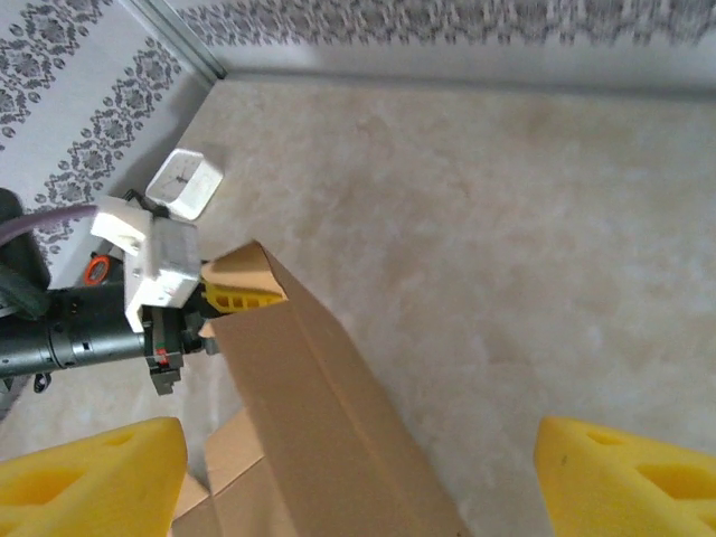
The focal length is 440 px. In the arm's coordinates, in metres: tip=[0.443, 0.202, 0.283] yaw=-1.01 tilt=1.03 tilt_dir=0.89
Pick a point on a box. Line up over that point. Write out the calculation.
Box: at (319, 459)
Spot straight below the gripper: (539, 487)
Gap right in the image ≈ -0.064 m
Gap up in the image ≈ 0.006 m
Image right, in the arm's axes = (cos(yaw), sin(yaw)) = (cos(-1.01), sin(-1.01)) = (0.532, -0.847)
Image up, in the arm's axes = (-sin(yaw), cos(yaw)) = (0.847, 0.532)
Move = gap right · image right + gap up · image up = -0.064 · (0.532, -0.847) + 0.006 · (0.847, 0.532) = (-0.029, 0.057) m
Target = tip + move = (0.443, 0.202) + (-0.029, 0.057) = (0.414, 0.259) m
Distance to move = √((-0.029)² + 0.057²) = 0.064 m
Lined up to begin with (within 0.02 m)? 0.064 ≥ 0.02, so no
